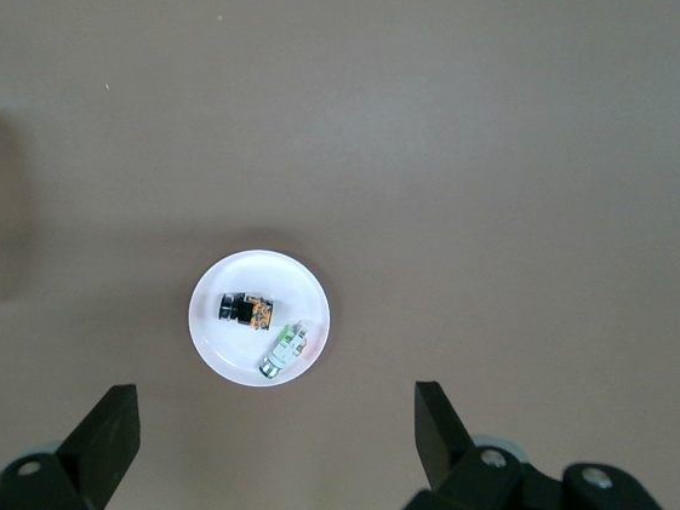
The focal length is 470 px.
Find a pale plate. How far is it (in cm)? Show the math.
Location: (229, 347)
Endpoints: (189, 318), (329, 318)
Size in the image = 329 - 189 = 140 px
Physical size ≈ 18.1 cm
Distance from the camera = focal length · physical size / size in the image = 470 · 18.1 / 140 = 60.8 cm
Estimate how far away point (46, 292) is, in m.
0.62
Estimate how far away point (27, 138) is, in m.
0.60
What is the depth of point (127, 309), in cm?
62.4
